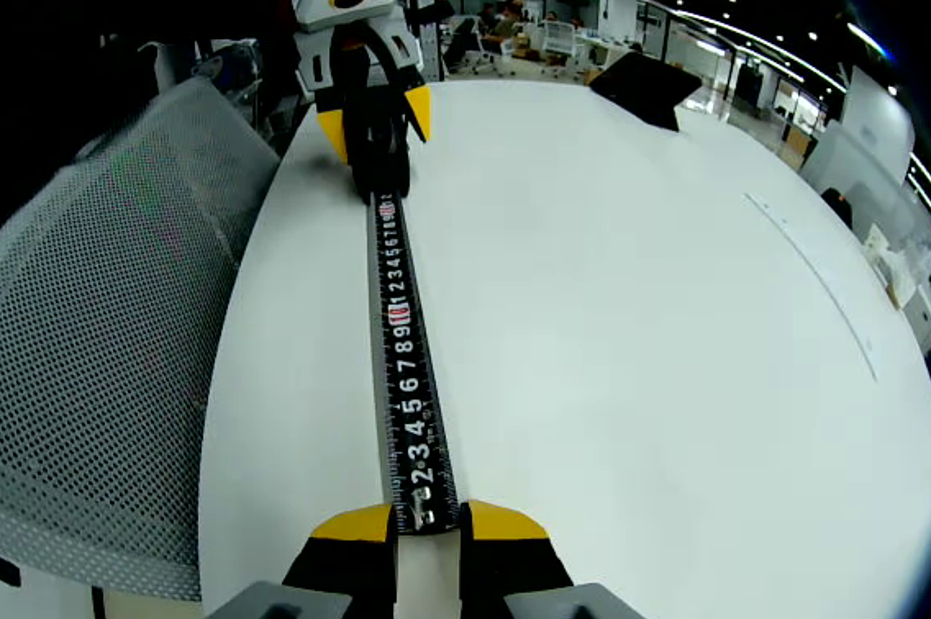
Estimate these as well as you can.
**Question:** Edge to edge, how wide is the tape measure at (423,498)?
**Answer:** 25 millimetres.

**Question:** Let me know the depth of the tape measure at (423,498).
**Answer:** 115 millimetres.

